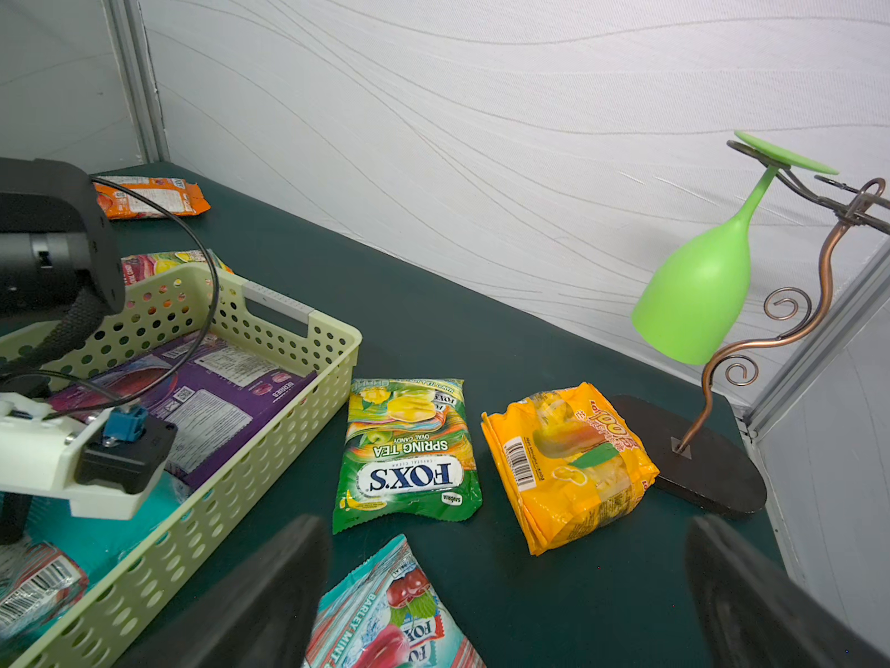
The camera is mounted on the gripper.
Which side should I shove the pale yellow-green basket near column 278, row 427 from, right or left, so it slides out of the frame across the more distant side edge?
left
Suppose the planner mirrors the frame horizontally. Which side, right or left, holds the pale yellow-green basket near column 278, row 427?
right
